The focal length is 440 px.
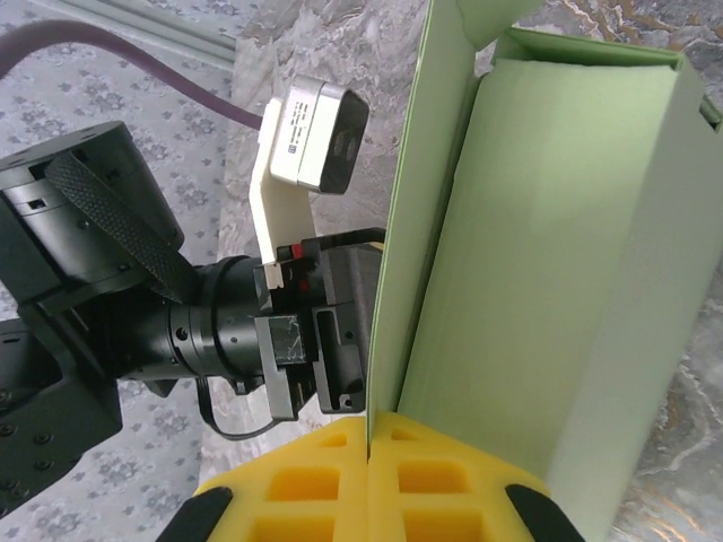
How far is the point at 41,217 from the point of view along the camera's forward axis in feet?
0.532

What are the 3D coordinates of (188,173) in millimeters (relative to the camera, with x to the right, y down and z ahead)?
(-271, -152, 680)

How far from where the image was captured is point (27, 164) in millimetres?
155

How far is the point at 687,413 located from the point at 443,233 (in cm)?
11.9

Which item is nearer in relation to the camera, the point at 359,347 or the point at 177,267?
the point at 359,347

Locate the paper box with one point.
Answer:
[542,260]

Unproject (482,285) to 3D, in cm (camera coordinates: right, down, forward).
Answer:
(2.8, 0.3, 10.2)

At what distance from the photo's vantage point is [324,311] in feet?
0.531

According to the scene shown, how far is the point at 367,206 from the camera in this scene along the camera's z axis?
32.8cm

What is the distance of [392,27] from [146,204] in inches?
9.19

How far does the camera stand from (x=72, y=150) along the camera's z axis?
6.36 inches

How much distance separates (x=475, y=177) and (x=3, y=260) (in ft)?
0.570

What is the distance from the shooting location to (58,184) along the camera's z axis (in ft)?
0.519

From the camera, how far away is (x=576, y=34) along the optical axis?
200 millimetres

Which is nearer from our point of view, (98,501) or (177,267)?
(177,267)

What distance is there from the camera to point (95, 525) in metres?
0.601

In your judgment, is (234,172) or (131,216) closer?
(131,216)

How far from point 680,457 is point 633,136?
12.6 cm
